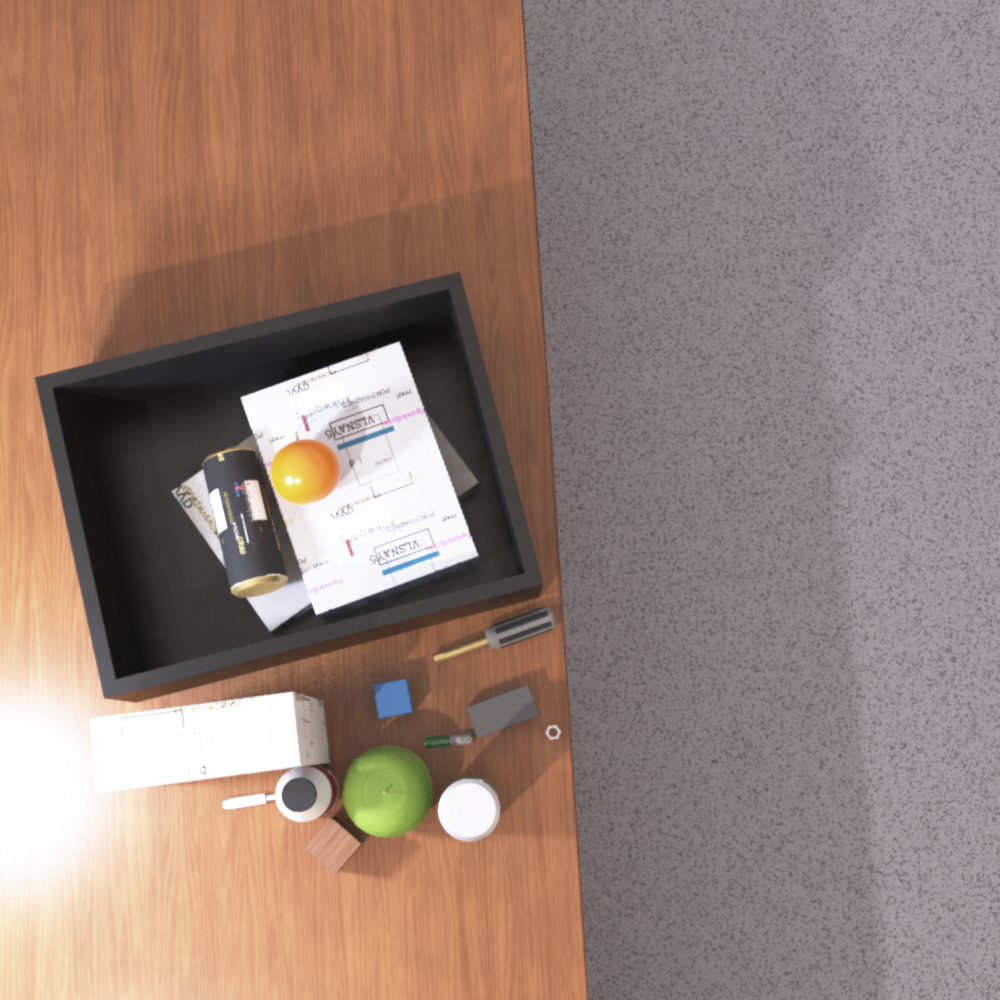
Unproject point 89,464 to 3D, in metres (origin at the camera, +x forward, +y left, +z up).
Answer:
(1.406, 0.393, 0.034)

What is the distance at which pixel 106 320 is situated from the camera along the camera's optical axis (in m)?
1.470

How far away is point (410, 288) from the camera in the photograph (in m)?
1.353

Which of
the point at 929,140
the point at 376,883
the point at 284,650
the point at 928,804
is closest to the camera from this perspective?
the point at 284,650

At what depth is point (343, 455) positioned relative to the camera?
1.384 meters

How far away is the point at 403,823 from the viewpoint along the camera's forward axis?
1.326 m

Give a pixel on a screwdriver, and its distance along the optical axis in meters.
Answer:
[505, 633], 1.397 meters

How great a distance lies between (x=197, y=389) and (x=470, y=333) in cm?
29.8

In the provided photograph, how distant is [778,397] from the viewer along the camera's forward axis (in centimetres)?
209.0

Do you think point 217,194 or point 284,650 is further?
point 217,194

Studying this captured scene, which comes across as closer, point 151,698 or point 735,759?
point 151,698

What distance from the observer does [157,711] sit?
46.78 inches

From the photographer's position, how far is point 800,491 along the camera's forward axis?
6.782 ft

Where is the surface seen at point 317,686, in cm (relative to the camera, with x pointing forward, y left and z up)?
(141.0, 17.5, -17.9)

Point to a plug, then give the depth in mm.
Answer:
(248, 801), 1383 mm

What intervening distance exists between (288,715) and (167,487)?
34.9 centimetres

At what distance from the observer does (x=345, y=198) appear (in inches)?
58.78

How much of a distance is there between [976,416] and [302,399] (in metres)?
1.110

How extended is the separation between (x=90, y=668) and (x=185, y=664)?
167mm
